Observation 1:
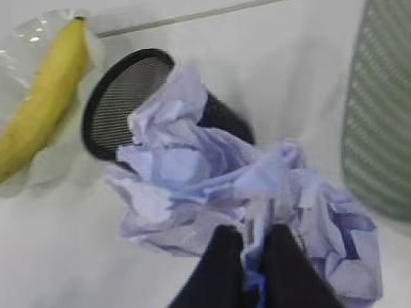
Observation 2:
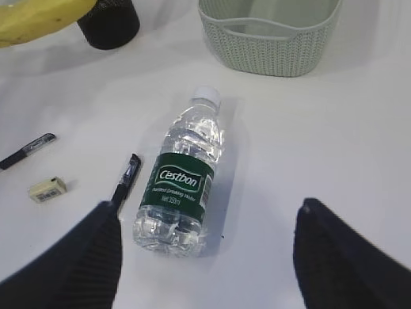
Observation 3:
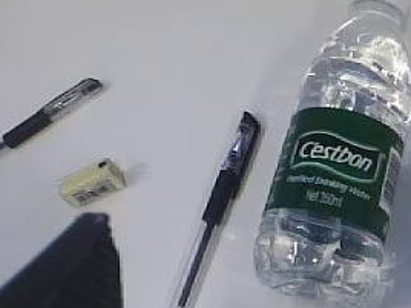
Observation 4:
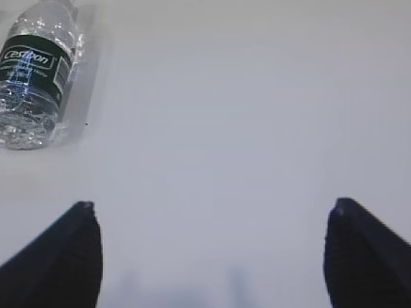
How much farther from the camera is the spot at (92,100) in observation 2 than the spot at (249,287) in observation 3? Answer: 9.3 cm
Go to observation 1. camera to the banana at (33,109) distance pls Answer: ~55.2 cm
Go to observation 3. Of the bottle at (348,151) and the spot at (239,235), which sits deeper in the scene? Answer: the spot at (239,235)
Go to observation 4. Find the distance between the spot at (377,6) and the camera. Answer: ~47.7 cm
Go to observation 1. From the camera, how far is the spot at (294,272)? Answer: ~9.2 cm
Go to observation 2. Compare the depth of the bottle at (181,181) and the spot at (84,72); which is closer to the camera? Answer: the bottle at (181,181)
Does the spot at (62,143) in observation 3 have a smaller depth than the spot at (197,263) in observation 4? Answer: nope
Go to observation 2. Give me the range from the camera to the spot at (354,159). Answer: ~39.4 cm
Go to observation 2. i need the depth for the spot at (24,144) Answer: ~47.6 cm
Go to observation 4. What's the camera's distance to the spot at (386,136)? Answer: ~38.8 cm
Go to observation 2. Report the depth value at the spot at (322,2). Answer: ~50.6 cm
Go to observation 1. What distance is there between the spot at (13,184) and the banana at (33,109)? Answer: ~8.2 cm
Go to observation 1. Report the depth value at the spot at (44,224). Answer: ~52.7 cm
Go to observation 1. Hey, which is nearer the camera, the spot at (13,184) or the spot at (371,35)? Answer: the spot at (371,35)
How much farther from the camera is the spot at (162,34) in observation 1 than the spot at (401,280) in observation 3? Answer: 16.7 cm
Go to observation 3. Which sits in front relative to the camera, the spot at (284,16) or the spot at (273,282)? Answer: the spot at (273,282)
